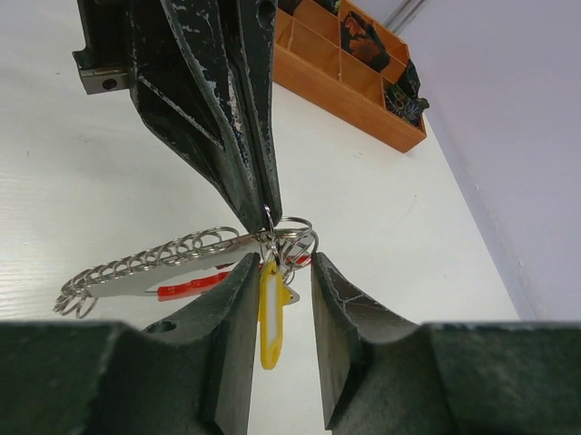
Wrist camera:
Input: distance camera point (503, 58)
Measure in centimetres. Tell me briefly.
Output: Close to 60.3 cm.
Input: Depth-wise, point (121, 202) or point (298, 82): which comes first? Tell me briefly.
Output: Going with point (121, 202).
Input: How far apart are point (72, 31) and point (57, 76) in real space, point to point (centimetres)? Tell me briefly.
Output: approx 6.6 cm
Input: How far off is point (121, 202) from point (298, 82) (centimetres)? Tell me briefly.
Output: approx 30.0 cm
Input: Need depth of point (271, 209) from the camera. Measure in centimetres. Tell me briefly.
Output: Depth: 14.5 cm.
